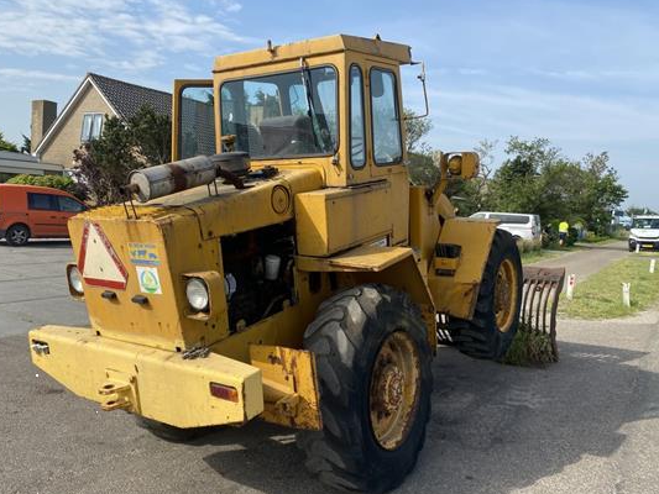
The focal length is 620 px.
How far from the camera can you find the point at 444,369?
23.2ft

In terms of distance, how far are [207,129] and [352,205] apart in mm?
1646

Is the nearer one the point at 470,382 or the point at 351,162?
the point at 351,162

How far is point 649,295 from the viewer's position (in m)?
14.3

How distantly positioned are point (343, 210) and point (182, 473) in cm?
213

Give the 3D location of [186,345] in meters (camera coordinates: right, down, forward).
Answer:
(-0.83, 0.57, 3.55)

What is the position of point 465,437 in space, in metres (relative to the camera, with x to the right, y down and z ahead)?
(1.09, 1.54, 4.99)

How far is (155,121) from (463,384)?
60.2 feet

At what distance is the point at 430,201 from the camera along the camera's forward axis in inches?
237

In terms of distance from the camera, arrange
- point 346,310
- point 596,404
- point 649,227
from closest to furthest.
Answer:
1. point 346,310
2. point 596,404
3. point 649,227

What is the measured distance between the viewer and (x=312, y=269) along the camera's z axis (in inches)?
166

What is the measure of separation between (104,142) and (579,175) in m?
30.4

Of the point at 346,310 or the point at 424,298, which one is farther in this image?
the point at 424,298

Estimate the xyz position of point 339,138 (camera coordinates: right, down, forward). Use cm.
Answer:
(7, -79, 455)

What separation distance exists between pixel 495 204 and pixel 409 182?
33405 millimetres

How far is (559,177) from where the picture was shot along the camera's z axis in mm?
38204

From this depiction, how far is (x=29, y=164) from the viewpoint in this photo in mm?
32849

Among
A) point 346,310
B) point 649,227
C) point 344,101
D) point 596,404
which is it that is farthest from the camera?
point 649,227

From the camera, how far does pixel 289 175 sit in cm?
435

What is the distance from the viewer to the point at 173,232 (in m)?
3.42

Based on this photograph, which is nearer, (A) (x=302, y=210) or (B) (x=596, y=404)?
(A) (x=302, y=210)

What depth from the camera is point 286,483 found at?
4071 mm

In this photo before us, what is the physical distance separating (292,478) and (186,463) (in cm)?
81
